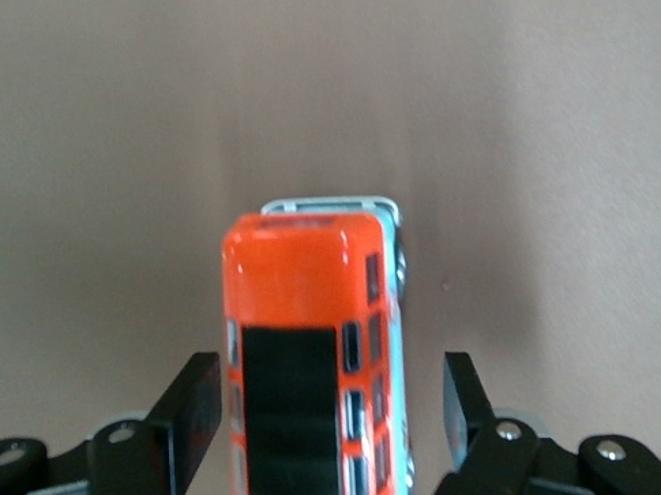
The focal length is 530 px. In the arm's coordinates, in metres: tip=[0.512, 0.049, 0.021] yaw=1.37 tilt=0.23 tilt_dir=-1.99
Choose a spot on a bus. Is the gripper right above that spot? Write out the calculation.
Bus: pixel (315, 385)
Going straight down, the gripper lands at: (330, 373)
Gap right in the picture ≈ 0.004 m
Gap up in the picture ≈ 0.009 m (as if seen from straight overhead; perspective puts the point's pixel below the landing spot)
Picture right, in the arm's axes = (cos(yaw), sin(yaw)) = (cos(1.37), sin(1.37)) = (0.199, 0.980)
Picture up, in the arm's axes = (-sin(yaw), cos(yaw)) = (-0.980, 0.199)
Move = gap right × picture right + gap up × picture up = 0.004 × (0.199, 0.980) + 0.009 × (-0.980, 0.199) = (-0.008, 0.006) m
Goal = tip + move = (0.512, 0.049) + (-0.008, 0.006) = (0.504, 0.055) m
Length of the move = √((-0.008)² + 0.006²) = 0.010 m
Lined up (within 0.02 m)? 0.010 < 0.02, so yes
